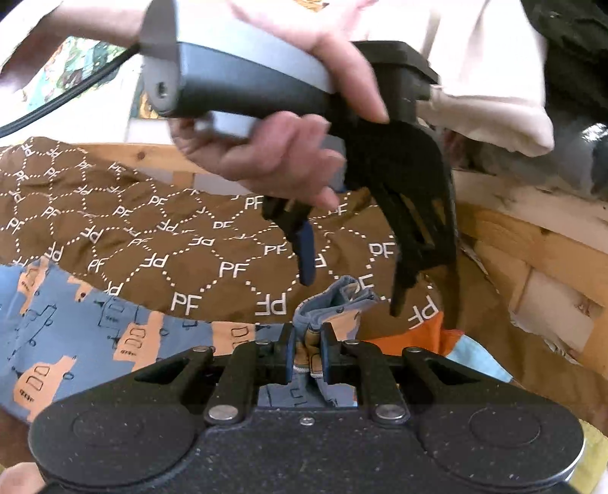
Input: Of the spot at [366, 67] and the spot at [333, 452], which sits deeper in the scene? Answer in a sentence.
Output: The spot at [366, 67] is deeper.
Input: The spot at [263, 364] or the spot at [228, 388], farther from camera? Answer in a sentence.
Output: It's the spot at [263, 364].
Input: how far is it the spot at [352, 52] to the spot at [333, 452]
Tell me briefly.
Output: 13.8 centimeters or so.
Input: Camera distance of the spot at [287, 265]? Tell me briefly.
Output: 32.1 centimeters, roughly.
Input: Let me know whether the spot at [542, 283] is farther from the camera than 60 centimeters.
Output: no
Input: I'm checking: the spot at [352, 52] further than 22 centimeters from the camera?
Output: no
